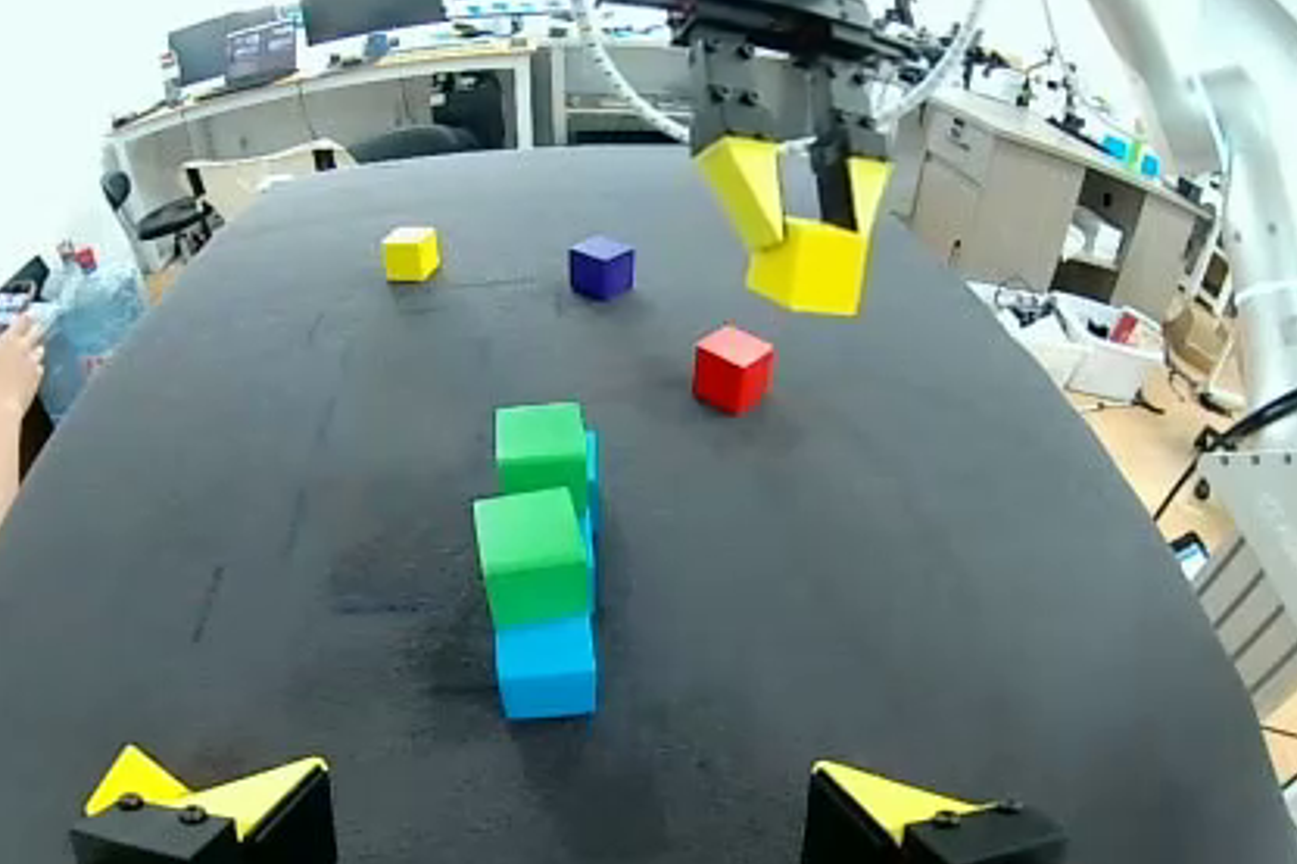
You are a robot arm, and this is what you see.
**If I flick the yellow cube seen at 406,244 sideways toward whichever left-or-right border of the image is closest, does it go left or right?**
left

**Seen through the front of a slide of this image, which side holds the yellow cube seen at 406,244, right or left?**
left

